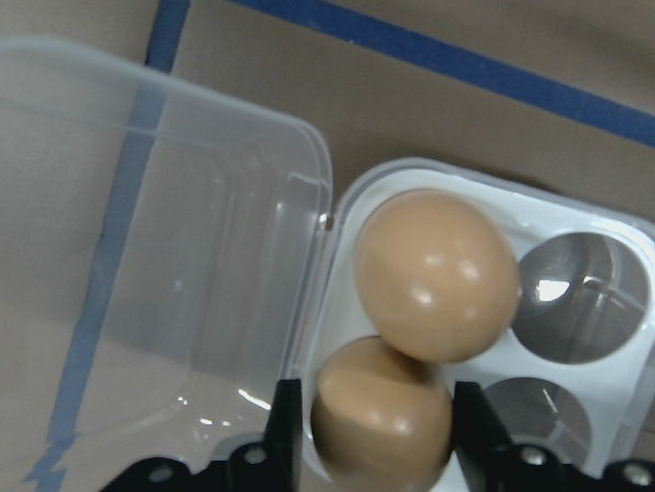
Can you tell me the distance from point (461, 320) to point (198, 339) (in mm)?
105

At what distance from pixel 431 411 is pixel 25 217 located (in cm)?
15.7

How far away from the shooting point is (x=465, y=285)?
0.410 ft

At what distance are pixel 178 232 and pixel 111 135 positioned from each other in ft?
0.14

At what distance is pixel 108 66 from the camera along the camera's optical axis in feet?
0.58

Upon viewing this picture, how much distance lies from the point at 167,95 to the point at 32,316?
0.10m

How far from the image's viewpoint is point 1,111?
180 mm

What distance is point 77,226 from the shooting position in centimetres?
18.5

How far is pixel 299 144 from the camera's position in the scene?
0.580ft

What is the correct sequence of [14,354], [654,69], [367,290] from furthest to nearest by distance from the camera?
[14,354], [654,69], [367,290]

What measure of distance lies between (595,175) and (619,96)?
0.03 meters

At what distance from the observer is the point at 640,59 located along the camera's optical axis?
168 millimetres

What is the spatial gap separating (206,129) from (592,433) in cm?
16.4

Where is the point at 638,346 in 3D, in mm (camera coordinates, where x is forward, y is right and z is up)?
(158, 98, -32)

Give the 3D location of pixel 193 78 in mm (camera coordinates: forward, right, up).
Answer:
(176, -47, 58)

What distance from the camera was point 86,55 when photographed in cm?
17.6

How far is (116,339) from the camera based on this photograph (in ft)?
0.62

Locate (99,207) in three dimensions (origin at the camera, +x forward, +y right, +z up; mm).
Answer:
(183, -83, 14)

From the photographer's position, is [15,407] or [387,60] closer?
[387,60]

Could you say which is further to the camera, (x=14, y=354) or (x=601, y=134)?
(x=14, y=354)

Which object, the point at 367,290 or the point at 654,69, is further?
the point at 654,69

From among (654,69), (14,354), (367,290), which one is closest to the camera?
(367,290)

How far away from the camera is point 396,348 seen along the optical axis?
0.459 ft
